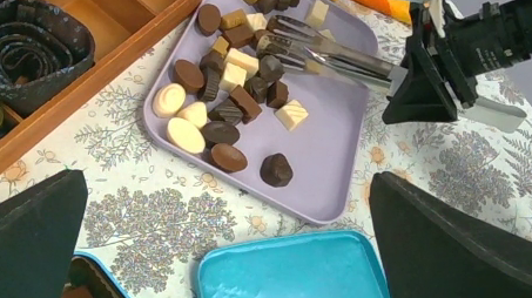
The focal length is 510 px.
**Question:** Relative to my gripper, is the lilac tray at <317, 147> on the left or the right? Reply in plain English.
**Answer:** Right, judging by the image.

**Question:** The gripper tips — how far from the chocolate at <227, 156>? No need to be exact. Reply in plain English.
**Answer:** Looks like 31 centimetres.

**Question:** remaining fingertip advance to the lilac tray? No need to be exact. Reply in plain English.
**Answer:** 23 centimetres forward.

